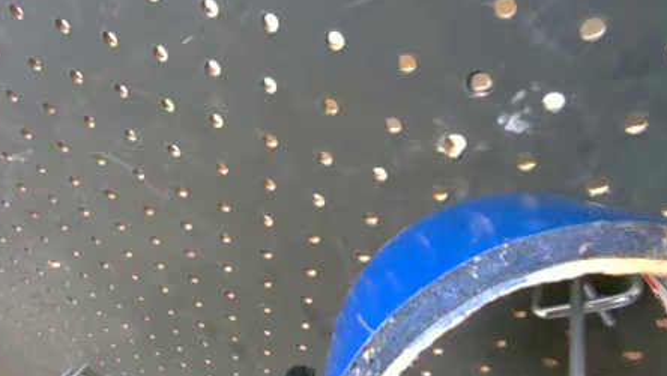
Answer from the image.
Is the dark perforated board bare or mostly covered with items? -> The part of the board in view is mostly bare.
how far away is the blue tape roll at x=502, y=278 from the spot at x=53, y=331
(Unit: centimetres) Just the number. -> 36.5
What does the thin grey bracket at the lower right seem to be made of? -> Metal, by the look of it
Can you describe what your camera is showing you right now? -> I see a dark board covered in rows of small round holes, with a few scuffs and pale marks on its surface. At the lower right is part of a curved blue object with a worn, greyish edge, and a grey metal fitting shows inside its curve. Small dark bits of something poke in along the bottom edge.
